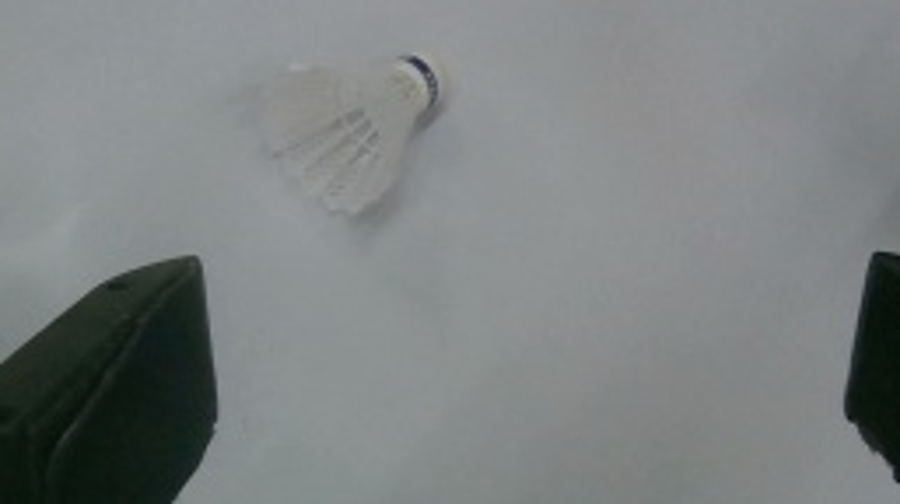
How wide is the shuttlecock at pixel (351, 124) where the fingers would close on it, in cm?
My estimate is 7.9 cm.

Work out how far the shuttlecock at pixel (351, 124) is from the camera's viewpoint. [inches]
The shuttlecock at pixel (351, 124) sits about 13.2 in away.

